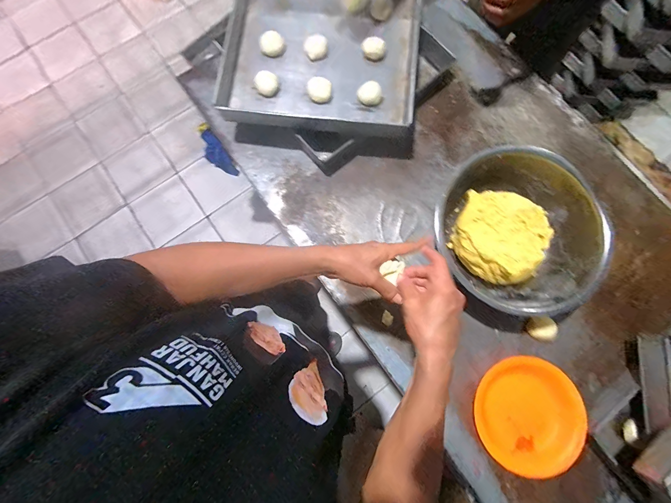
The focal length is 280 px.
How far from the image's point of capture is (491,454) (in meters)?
0.605

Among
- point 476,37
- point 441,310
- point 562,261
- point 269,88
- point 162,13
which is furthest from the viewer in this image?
point 162,13

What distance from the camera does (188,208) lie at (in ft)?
5.029

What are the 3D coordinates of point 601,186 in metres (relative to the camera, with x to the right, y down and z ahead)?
(0.674, -0.165, 0.722)

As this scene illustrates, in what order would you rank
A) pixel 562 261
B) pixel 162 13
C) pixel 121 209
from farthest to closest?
pixel 162 13 → pixel 121 209 → pixel 562 261

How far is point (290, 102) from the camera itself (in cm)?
70.2

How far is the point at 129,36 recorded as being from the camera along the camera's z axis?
1.641 m

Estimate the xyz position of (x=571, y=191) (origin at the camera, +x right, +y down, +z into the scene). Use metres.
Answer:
(0.500, -0.127, 0.602)

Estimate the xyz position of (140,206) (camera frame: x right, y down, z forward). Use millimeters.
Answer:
(-1036, -237, 1511)

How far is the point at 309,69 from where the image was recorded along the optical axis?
2.367 feet

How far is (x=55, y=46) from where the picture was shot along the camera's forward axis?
1704 mm

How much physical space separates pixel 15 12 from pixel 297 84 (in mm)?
2235

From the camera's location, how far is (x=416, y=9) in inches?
28.14

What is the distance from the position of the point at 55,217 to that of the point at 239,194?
0.960 metres

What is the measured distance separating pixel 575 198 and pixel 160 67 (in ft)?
7.050

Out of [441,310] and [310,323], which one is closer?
[441,310]

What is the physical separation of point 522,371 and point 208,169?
1.604 metres

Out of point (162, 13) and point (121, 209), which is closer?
point (121, 209)

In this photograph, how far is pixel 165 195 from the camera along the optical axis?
59.89 inches

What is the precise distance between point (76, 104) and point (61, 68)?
0.241m

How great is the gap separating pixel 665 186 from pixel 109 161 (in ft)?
9.740

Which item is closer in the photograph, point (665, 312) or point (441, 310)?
point (441, 310)

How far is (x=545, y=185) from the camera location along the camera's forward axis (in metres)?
0.624
